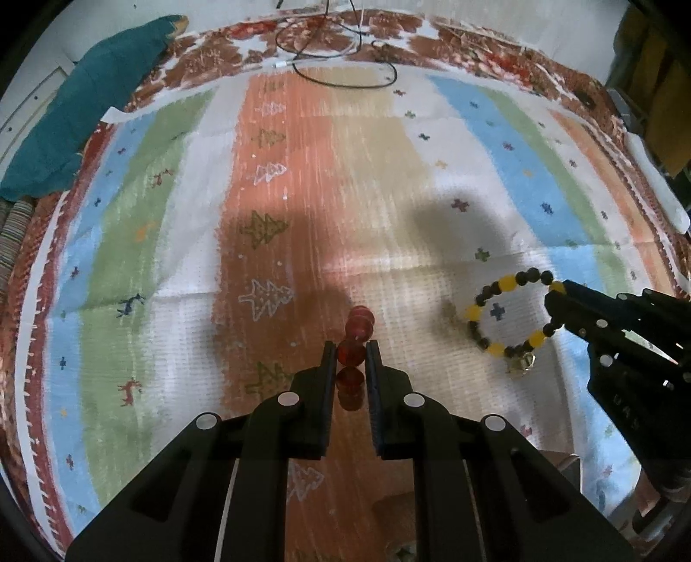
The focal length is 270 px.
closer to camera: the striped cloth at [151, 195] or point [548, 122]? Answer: striped cloth at [151, 195]
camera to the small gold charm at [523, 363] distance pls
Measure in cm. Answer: 18.7
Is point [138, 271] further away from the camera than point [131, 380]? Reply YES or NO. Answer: YES
